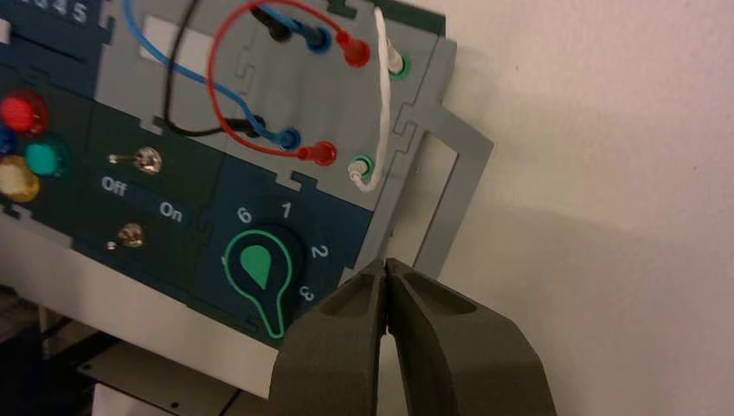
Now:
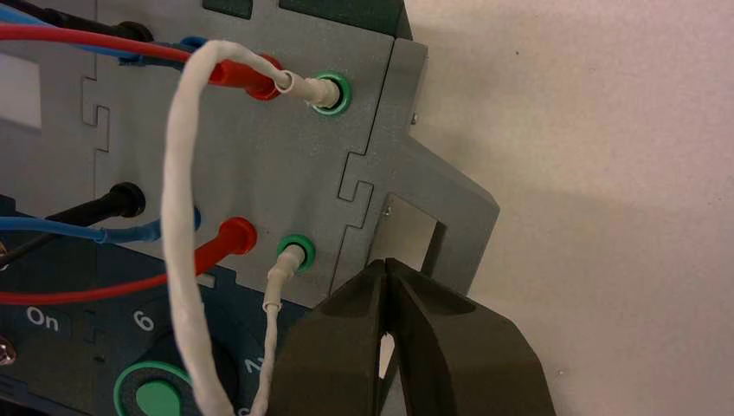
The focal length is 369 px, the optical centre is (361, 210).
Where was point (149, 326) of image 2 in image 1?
[247, 219]
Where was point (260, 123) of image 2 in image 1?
[351, 81]
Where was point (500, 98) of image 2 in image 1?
[503, 97]
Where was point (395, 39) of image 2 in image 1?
[438, 37]
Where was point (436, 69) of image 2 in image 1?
[460, 74]
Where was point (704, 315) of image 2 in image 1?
[648, 271]
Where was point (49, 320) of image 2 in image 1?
[176, 212]
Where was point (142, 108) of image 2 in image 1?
[276, 68]
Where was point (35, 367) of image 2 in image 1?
[155, 250]
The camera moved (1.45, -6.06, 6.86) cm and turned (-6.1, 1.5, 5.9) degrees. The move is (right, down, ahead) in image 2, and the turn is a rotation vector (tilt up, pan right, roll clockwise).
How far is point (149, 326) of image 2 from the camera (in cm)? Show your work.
Match in image 1: (247, 219)
Lens distortion: small
Corrected for the turn = (247, 219) rotated by (6.1, -1.5, -5.9) degrees = (236, 192)
Shift in y = 192 - 326 = -134 px
Pixels from centre = 192 - 210 = -18 px
Depth = (focal length * move down - pixels from centre * move ahead) / shift = (369 * (-6.06) - (-18) * 6.86) / (-134) = (-2236.14 - (-123.48)) / (-134) = -2112.66 / (-134) = 15.8 cm
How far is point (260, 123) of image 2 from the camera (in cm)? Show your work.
Match in image 1: (351, 81)
Lens distortion: small
Corrected for the turn = (351, 81) rotated by (6.1, -1.5, -5.9) degrees = (325, 37)
Shift in y = 37 - 123 = -86 px
Pixels from centre = 37 - 210 = -173 px
Depth = (focal length * move down - pixels from centre * move ahead) / shift = (369 * (-6.06) - (-173) * 6.86) / (-86) = (-2236.14 - (-1186.78)) / (-86) = -1049.36 / (-86) = 12.2 cm
